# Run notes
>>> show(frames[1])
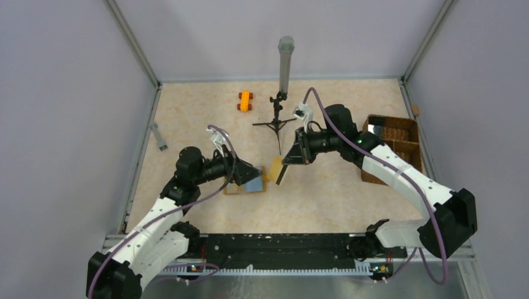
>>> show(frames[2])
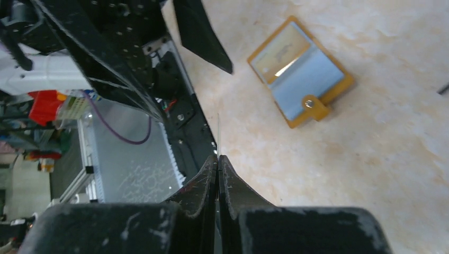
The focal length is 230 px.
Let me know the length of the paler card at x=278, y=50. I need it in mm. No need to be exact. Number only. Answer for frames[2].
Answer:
87
